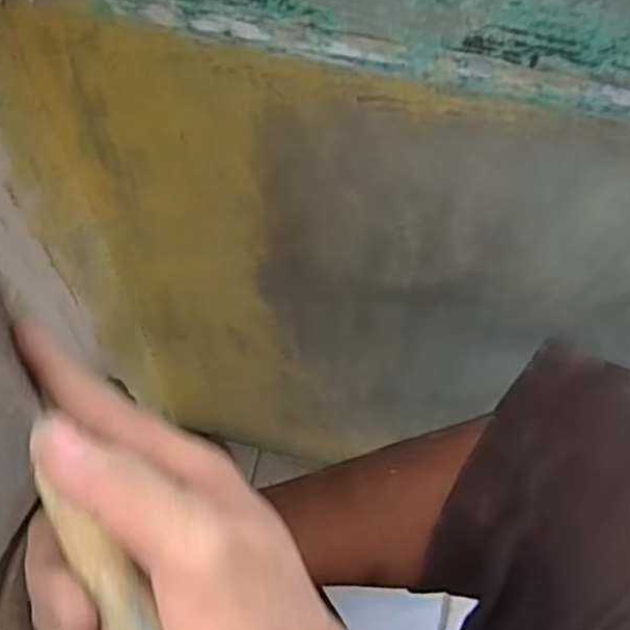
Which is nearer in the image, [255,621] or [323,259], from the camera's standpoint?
[255,621]

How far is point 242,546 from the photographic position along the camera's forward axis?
196 millimetres

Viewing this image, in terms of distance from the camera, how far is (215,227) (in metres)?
0.511

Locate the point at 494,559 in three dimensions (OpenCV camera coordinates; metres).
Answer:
(0.113, 0.155, 0.470)

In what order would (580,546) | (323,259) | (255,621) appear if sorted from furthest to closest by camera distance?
1. (323,259)
2. (580,546)
3. (255,621)

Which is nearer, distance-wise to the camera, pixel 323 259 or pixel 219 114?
pixel 219 114

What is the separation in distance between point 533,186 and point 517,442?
166 millimetres

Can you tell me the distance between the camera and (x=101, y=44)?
0.362 metres

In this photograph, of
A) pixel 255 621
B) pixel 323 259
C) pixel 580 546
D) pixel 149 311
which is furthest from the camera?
pixel 149 311

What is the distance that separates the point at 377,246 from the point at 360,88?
0.476ft

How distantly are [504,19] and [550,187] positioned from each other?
0.172m

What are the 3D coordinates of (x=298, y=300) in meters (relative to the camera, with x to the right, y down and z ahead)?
(-0.014, -0.011, 0.587)

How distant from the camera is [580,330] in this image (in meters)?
0.529

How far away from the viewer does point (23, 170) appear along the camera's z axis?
415 millimetres

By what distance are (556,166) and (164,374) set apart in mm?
562

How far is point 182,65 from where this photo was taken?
14.58 inches

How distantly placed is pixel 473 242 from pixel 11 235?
0.903ft

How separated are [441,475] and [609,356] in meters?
0.159

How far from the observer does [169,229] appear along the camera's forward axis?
1.727 feet

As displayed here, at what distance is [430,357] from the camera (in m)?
0.645

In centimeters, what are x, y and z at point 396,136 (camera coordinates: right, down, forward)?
(4.1, -9.0, 38.3)

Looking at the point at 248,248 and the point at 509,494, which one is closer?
the point at 509,494

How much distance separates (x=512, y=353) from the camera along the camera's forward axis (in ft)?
1.947
